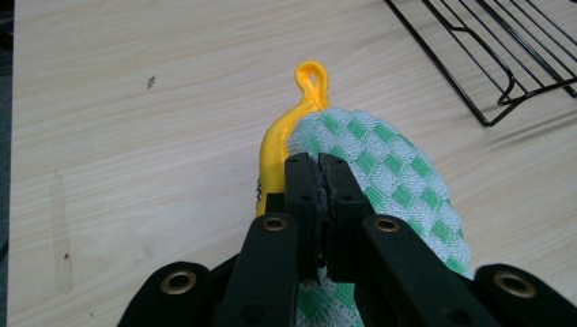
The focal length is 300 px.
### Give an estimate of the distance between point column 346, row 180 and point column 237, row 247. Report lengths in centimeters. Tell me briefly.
roughly 14 centimetres

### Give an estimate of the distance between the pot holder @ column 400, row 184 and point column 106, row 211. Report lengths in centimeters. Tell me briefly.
roughly 20 centimetres

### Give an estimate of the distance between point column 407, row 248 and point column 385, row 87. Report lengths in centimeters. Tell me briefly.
roughly 24 centimetres

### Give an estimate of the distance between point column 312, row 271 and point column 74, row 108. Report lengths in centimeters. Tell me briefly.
roughly 26 centimetres

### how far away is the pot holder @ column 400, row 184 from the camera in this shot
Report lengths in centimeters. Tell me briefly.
About 13 centimetres.

